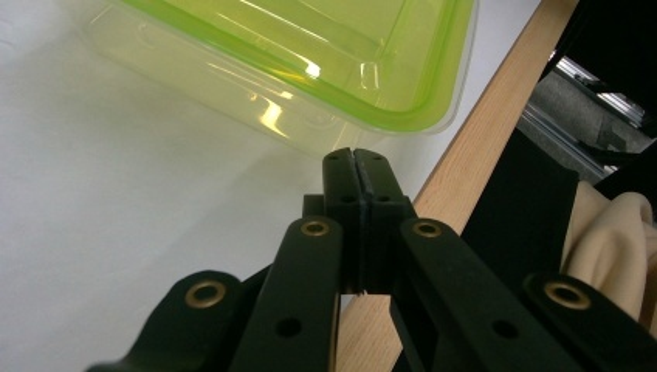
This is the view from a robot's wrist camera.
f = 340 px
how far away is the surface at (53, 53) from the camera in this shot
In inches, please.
roughly 5.1 inches
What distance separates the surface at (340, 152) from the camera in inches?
roughly 4.6 inches
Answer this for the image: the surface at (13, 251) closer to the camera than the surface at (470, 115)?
yes
